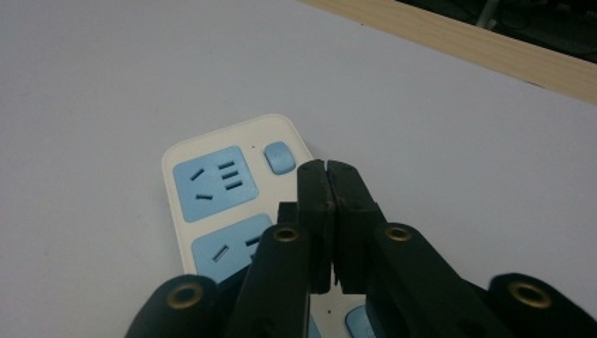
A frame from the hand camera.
the small blue switch at column 279, row 155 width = 12 mm
distance from the power strip at column 228, row 168 to the small blue switch at column 279, row 155 = 25 mm
